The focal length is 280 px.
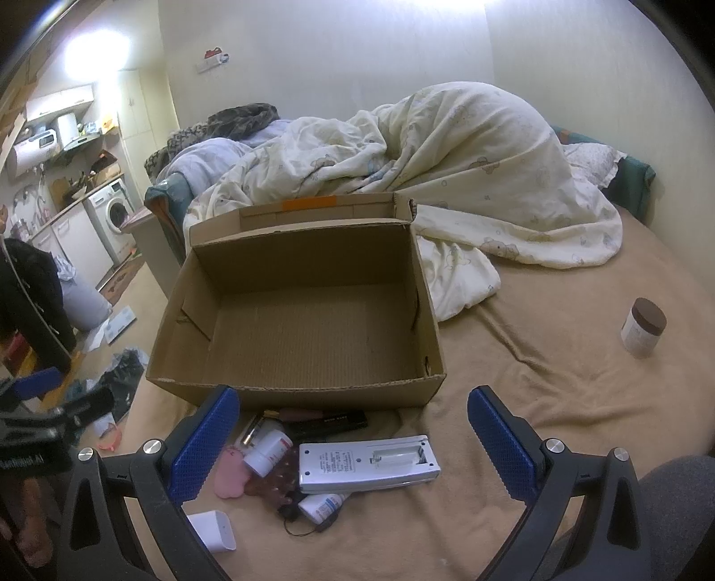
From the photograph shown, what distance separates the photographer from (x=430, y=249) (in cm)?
42.0

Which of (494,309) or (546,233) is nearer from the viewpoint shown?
(494,309)

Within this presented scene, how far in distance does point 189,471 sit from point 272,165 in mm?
549

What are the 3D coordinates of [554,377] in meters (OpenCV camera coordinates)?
(0.238, 0.081, 0.259)

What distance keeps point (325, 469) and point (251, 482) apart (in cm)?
8.9

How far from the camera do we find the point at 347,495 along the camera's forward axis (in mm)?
205

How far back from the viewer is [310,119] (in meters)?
0.615

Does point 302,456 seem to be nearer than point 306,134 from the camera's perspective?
Yes

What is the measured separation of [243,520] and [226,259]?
0.313 metres

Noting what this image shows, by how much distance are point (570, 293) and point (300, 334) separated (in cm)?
42.7

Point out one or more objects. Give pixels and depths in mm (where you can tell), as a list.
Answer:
- white box (215, 530)
- white bottle (268, 452): 220 mm
- jar (642, 329)
- white remote (371, 463): 212 mm
- small tube (321, 506): 187 mm
- cardboard box (286, 396): 220 mm

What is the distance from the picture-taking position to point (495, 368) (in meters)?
0.291

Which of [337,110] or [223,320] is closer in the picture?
[223,320]

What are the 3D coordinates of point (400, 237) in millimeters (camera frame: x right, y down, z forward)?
(54, -86, 319)

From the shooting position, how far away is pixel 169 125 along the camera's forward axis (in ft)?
7.866

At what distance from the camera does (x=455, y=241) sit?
1.384 feet

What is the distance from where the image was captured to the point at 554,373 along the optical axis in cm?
26.2

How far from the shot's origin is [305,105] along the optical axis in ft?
4.328
